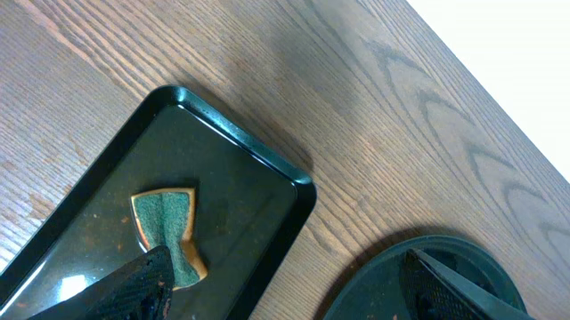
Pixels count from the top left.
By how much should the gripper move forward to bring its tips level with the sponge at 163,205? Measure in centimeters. approx. 14.2 centimeters
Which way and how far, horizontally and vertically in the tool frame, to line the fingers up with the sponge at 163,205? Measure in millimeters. left by 110 millimeters, down by 77 millimeters
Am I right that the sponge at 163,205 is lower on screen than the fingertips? no
